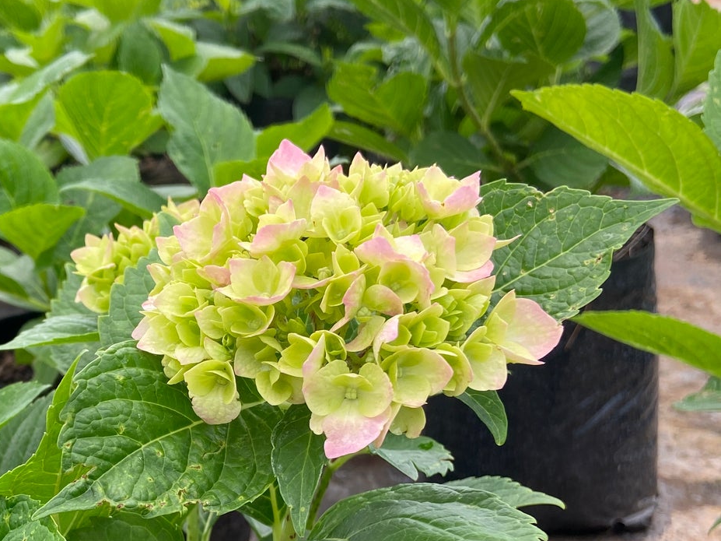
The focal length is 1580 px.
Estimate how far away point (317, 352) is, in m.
0.44
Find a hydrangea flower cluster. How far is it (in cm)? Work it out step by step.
Position in the image: (330, 295)
Edge pixels: (87, 281), (559, 326)
Size in the image = sqrt((559 - 87)^2 + (326 - 281)^2) = 474 px
True size: about 13.6 cm
Depth = focal length * true size / size in the image = 1580 * 13.6 / 474 = 45.3 cm
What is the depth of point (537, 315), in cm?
46.7
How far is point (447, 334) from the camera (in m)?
0.45
